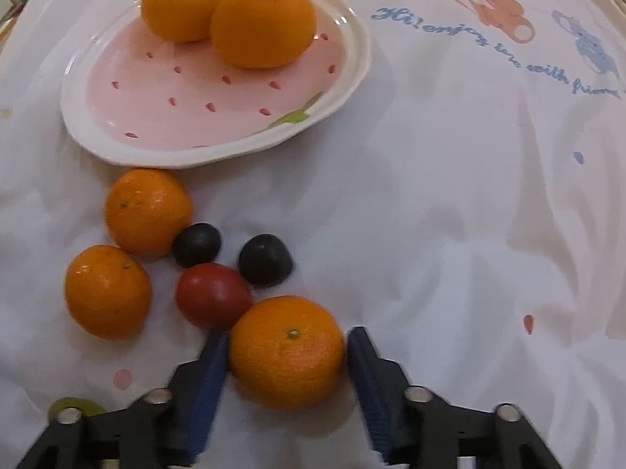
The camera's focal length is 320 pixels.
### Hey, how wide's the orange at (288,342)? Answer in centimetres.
4.1 cm

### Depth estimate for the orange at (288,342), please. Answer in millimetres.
103 mm

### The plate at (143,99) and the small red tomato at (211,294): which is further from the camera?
the plate

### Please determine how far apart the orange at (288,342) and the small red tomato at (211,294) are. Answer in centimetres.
3.9 cm

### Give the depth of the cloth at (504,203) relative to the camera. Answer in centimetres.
14.2 cm

